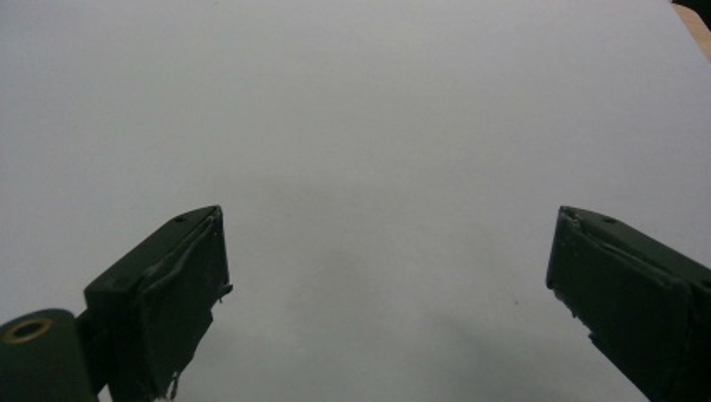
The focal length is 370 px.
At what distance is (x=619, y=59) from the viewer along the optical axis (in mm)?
234

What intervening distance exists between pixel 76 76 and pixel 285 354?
21.9 cm

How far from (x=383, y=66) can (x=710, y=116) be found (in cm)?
17.9

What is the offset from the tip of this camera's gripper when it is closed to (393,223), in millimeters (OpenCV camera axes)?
(7, 0, 33)

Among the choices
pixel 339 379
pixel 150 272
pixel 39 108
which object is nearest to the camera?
pixel 150 272

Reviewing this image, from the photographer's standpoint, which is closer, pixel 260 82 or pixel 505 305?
pixel 505 305

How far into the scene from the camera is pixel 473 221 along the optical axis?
0.478 ft

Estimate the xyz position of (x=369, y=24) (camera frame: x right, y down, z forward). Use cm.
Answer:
(1.2, -13.0, 26.5)

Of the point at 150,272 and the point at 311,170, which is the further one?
the point at 311,170

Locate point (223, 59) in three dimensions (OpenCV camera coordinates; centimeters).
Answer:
(-8.3, -9.1, 23.1)

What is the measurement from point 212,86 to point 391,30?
13.1 cm

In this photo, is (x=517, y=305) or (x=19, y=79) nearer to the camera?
(x=517, y=305)

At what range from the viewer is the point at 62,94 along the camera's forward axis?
0.204 metres

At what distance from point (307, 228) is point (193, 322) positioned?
72 millimetres

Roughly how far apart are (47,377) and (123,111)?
18.4 centimetres

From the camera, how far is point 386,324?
0.118 metres

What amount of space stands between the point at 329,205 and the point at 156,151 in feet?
0.295

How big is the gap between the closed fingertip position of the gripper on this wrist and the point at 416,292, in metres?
0.029

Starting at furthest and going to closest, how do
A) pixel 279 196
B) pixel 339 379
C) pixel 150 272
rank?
pixel 279 196 → pixel 339 379 → pixel 150 272

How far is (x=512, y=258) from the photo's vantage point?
13.5 centimetres

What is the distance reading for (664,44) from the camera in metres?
0.250

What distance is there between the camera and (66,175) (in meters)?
0.162

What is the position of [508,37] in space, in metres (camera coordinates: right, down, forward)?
(0.108, -0.115, 0.253)

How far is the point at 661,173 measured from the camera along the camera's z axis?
0.165 m

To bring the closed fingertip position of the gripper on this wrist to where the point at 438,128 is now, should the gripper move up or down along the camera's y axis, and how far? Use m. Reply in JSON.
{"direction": "up", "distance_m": 0.046}

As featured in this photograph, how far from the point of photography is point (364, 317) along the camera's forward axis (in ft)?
0.392

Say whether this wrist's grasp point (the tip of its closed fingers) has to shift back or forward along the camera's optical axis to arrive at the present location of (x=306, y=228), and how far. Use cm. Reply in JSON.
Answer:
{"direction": "forward", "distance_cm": 3.1}
